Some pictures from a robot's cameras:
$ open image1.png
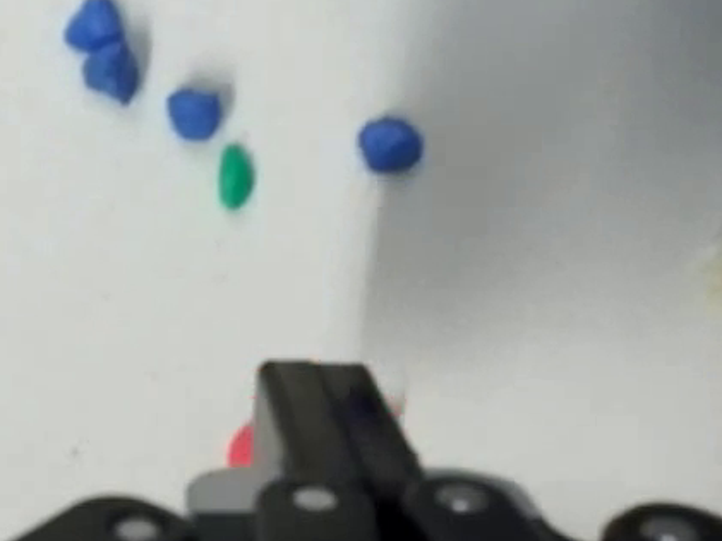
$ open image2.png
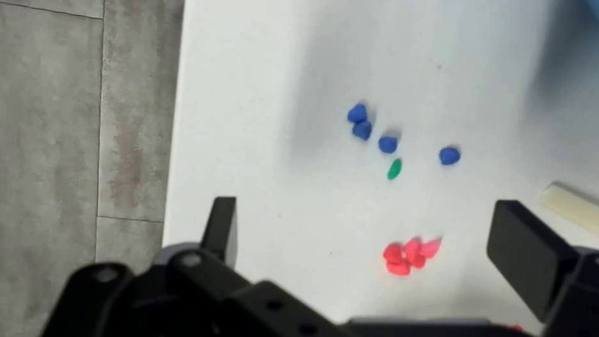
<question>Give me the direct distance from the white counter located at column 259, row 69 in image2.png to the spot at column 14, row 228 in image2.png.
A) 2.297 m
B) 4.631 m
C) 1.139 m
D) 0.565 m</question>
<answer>C</answer>
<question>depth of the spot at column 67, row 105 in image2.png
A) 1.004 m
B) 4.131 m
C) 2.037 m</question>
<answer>A</answer>
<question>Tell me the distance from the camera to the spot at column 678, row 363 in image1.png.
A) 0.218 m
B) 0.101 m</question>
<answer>A</answer>
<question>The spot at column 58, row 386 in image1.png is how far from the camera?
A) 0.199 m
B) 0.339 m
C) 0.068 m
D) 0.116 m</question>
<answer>A</answer>
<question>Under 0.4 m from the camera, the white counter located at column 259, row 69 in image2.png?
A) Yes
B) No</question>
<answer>A</answer>
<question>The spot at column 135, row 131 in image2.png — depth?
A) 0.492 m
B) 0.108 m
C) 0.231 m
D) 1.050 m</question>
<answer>D</answer>
